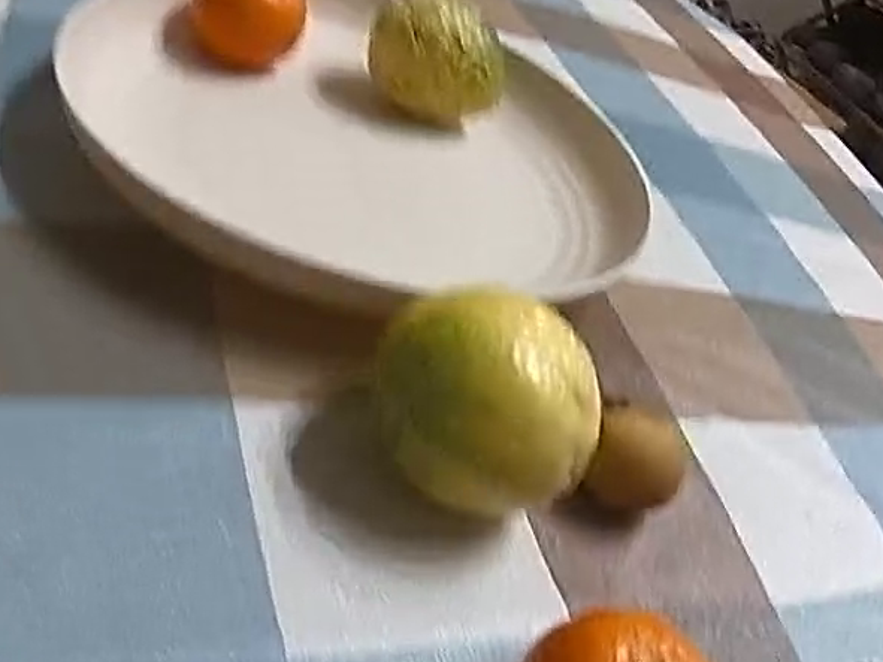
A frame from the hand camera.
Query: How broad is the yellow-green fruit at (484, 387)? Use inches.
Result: 1.9
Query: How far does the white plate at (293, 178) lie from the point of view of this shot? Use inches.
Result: 10.8
